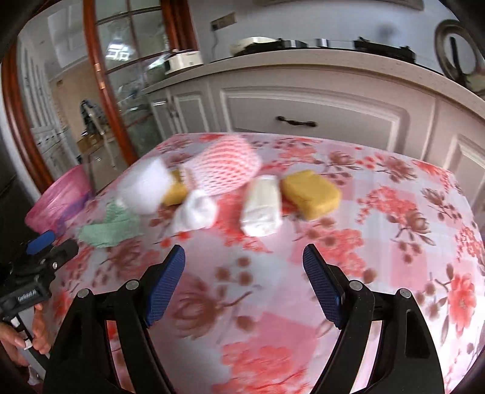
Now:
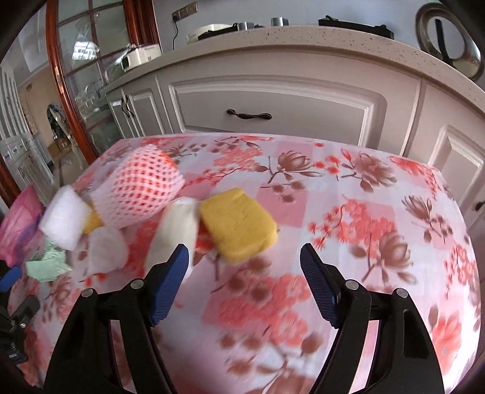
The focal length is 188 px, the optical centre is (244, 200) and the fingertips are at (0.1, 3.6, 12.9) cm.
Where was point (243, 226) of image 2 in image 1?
[320, 192]
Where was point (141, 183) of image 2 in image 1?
[235, 159]
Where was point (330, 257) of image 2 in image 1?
[373, 220]
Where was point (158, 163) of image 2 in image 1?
[244, 147]
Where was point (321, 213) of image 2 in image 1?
[364, 193]
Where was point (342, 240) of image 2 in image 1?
[380, 210]
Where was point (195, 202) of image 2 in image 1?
[276, 179]
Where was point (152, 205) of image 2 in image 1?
[240, 179]
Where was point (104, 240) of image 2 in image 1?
[196, 204]
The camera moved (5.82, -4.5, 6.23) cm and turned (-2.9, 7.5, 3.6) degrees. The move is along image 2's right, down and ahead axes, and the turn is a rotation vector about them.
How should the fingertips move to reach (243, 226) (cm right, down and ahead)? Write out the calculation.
Match in image 1: (320, 192)
Lens distortion: too large to triangulate
Estimated depth ≈ 14.7 cm
Right of the camera = (x - centre x) × depth / focal length = (243 - 244) × 14.7 / 188 = -0.1 cm
Down from the camera = (y - centre y) × depth / focal length = (226 - 200) × 14.7 / 188 = 2.0 cm
Offset = (right, down, depth) - fingertips = (-0.1, 2.0, 14.7) - (0.1, 3.6, 12.9) = (-0.2, -1.6, 1.8) cm
Between the fingers? no
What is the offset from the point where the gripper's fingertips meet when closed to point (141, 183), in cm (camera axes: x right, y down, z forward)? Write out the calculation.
Match in image 1: (235, 159)
Lens distortion: too large to triangulate
Estimated depth ≈ 16.9 cm
Right of the camera ≈ -10.5 cm
Down from the camera ≈ -1.7 cm
Offset = (right, down, depth) - fingertips = (-10.5, -1.7, 16.9) - (0.1, 3.6, 12.9) = (-10.6, -5.3, 4.0) cm
Between the fingers? no
